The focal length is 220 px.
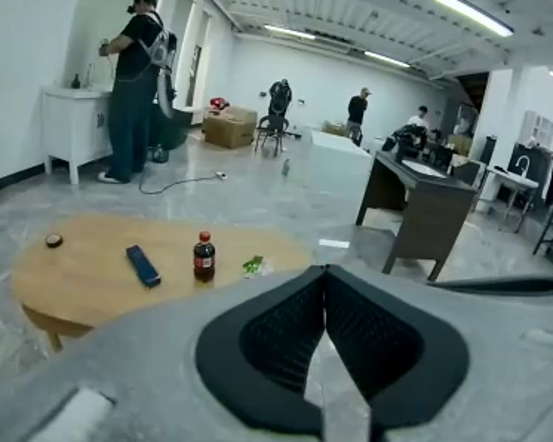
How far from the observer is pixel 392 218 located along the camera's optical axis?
1.836 metres

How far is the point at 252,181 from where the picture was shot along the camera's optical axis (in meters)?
2.648

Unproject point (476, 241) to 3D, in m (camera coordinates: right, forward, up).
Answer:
(2.274, 2.037, -0.383)

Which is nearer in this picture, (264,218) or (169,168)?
(264,218)

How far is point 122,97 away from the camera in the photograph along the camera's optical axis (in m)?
1.563

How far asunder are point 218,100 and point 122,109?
301.8 centimetres

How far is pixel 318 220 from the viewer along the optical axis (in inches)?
82.75

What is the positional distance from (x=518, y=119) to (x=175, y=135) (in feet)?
17.717

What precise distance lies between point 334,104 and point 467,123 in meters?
3.242

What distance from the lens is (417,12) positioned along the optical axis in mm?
1902

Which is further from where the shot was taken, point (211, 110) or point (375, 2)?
point (211, 110)

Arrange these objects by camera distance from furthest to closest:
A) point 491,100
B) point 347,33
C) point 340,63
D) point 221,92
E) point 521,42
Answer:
point 221,92, point 340,63, point 347,33, point 491,100, point 521,42

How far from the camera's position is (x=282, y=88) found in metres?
3.554

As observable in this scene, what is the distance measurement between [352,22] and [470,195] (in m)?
4.359

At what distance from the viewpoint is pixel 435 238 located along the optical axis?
4.158 feet

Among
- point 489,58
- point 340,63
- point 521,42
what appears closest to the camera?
point 521,42

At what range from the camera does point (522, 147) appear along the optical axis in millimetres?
2085

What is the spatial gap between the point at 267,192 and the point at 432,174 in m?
1.673

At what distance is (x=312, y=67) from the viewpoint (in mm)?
4222

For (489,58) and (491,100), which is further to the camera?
(491,100)

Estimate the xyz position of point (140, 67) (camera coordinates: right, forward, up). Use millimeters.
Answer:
(-1200, 1491, 1157)

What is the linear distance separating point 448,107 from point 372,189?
4.323m

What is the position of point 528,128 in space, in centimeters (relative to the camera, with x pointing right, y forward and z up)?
(504.1, 249.1, 153.4)
